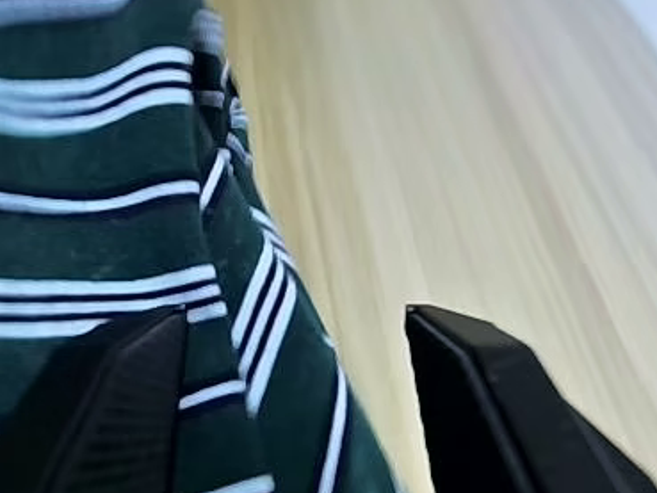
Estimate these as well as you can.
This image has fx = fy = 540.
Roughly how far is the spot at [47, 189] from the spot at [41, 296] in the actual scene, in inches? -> 1.1 inches
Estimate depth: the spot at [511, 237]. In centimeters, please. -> 25.4 centimeters
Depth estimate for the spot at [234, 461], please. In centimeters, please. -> 10.3 centimeters
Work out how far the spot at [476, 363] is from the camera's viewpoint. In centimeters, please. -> 7.3 centimeters
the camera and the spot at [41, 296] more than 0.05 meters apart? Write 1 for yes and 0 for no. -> 1
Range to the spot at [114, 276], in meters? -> 0.110 meters
